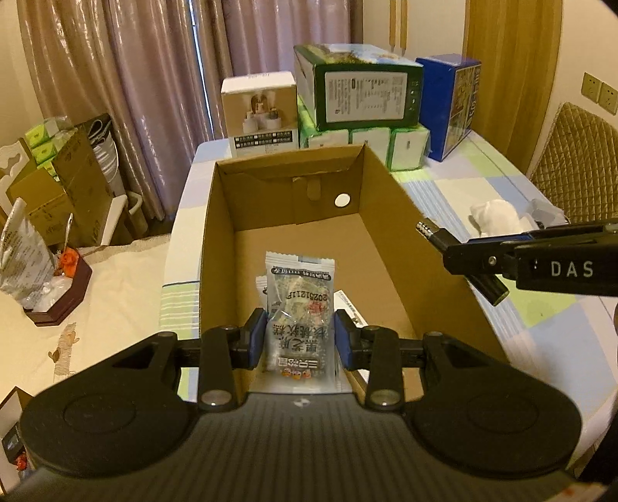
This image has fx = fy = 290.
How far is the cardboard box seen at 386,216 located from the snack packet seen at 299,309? 25.2 cm.
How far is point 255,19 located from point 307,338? 149.0 cm.
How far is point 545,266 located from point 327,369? 11.4 cm.
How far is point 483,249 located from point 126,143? 165.8 cm.
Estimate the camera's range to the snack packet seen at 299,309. 14.6 cm.
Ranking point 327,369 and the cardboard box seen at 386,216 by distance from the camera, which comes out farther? The cardboard box seen at 386,216.
